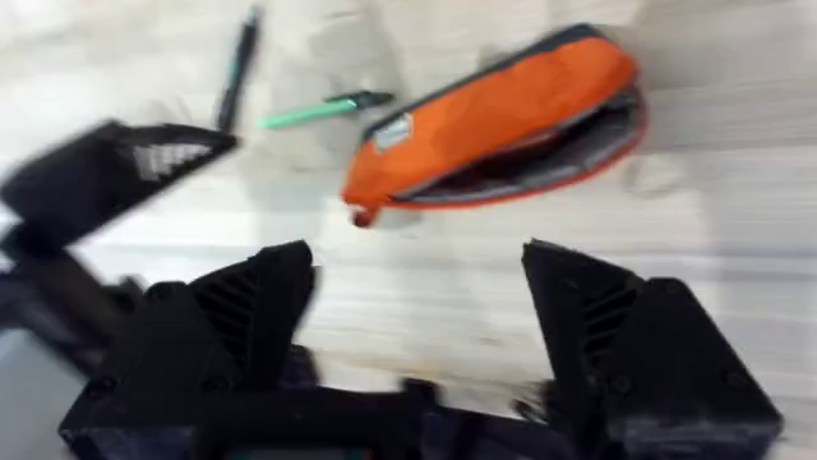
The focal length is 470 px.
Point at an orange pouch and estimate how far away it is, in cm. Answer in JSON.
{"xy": [515, 133], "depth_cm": 28.1}
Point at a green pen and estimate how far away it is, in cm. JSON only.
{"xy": [355, 101], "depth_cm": 40.6}
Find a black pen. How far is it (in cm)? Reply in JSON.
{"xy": [239, 64], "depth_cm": 43.7}
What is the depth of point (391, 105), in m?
0.404
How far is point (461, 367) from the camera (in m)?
0.525
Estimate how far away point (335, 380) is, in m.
0.621
